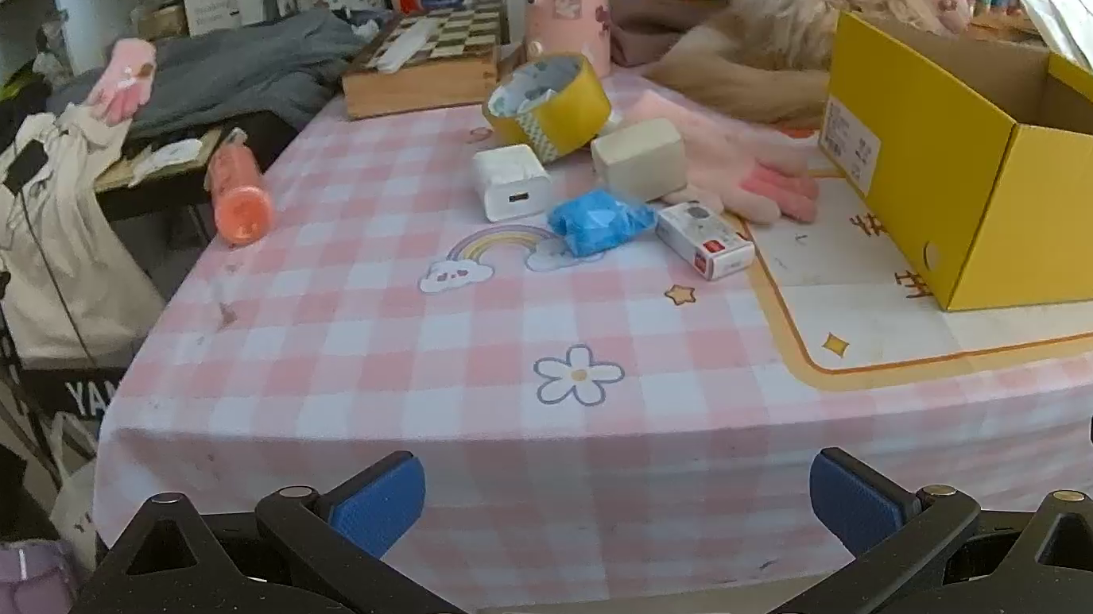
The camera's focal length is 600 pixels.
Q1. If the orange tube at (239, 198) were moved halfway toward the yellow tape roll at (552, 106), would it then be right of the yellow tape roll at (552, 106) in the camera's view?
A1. no

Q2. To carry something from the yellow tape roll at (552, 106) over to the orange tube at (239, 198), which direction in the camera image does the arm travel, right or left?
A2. left

